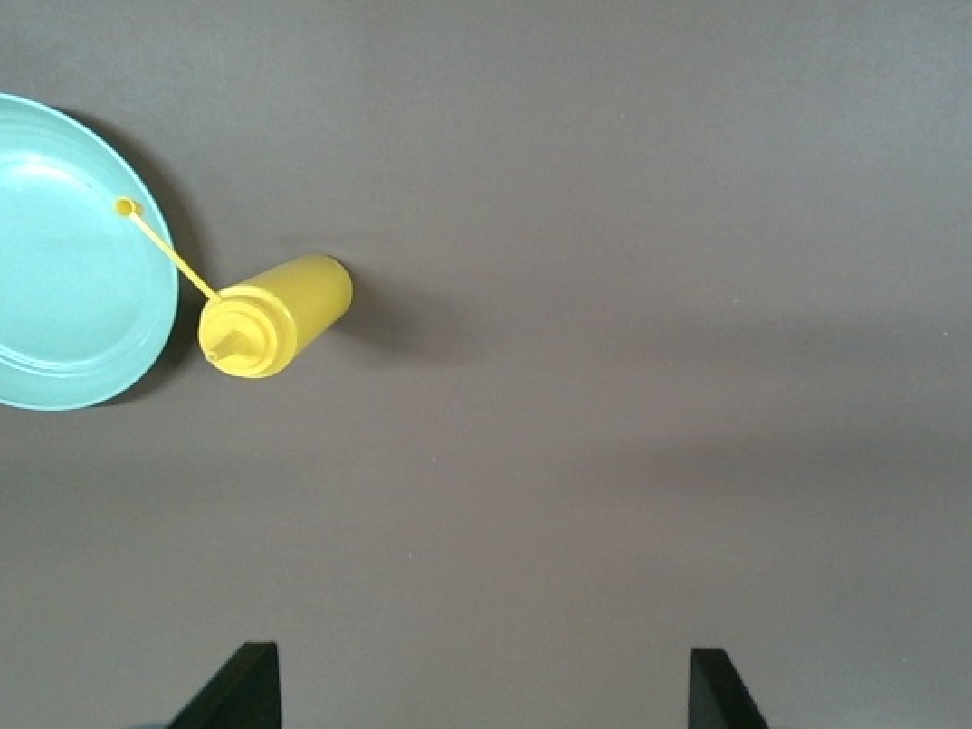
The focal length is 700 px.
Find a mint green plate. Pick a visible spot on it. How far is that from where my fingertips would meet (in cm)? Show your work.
Where the fingertips would meet: pixel (490, 663), depth: about 16.4 cm
Mint green plate: pixel (64, 292), depth: about 46.7 cm
Forward = object depth - fingertip depth = 46.7 - 16.4 = 30.3 cm
Right of the fingertips: about -30.7 cm
Down from the fingertips: about -13.8 cm
Distance = sqrt(forward^2 + right^2 + down^2) = sqrt(30.3^2 + (-30.7)^2 + (-13.8)^2) = 45.3 cm
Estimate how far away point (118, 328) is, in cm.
47.4
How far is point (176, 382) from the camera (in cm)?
49.4
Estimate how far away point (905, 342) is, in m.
0.498
